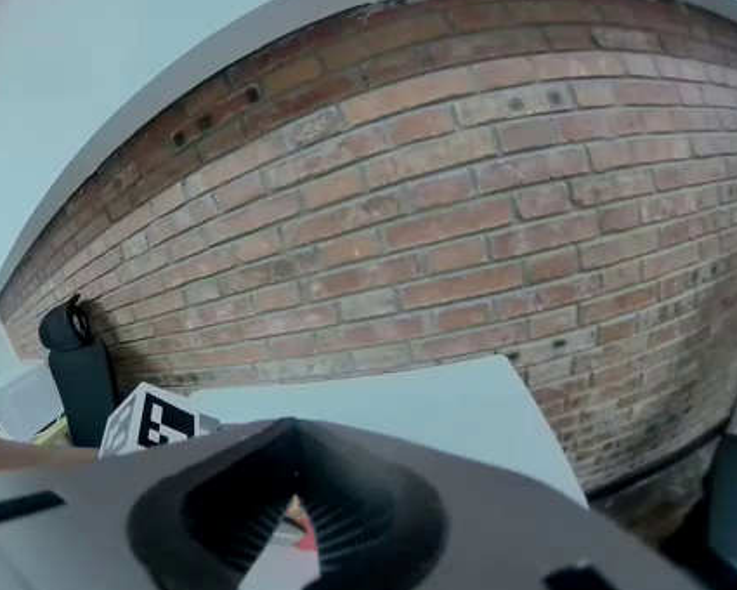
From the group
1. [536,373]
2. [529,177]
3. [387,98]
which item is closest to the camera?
[387,98]

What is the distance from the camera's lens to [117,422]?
142 mm

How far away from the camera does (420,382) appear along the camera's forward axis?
503 mm

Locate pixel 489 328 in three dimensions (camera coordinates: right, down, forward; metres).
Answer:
(0.237, 0.065, 0.505)

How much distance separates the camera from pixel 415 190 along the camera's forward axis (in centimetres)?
43.7

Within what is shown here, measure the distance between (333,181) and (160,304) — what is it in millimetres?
537

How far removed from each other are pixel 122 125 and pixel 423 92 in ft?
1.86

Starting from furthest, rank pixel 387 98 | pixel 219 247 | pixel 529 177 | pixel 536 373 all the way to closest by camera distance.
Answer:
1. pixel 536 373
2. pixel 219 247
3. pixel 529 177
4. pixel 387 98

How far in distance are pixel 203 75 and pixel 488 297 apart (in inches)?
25.83

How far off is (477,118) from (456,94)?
5.3 centimetres

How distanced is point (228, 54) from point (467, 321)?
2.092 ft

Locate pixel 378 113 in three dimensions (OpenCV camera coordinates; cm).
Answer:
(2.9, -30.3, 39.7)

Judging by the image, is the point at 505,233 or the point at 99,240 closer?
the point at 505,233

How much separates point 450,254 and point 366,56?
372 mm

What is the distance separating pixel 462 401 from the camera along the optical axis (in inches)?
16.77

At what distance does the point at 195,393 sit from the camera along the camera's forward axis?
62.3 cm

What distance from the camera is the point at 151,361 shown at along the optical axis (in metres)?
0.61

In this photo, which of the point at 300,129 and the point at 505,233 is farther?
the point at 505,233

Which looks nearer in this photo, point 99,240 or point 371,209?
point 371,209

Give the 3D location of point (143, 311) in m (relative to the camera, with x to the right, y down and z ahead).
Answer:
(-0.612, 0.047, 0.554)

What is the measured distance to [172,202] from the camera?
0.46 m

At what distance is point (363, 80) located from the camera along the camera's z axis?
37.7 cm

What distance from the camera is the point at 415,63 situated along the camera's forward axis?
1.193 feet
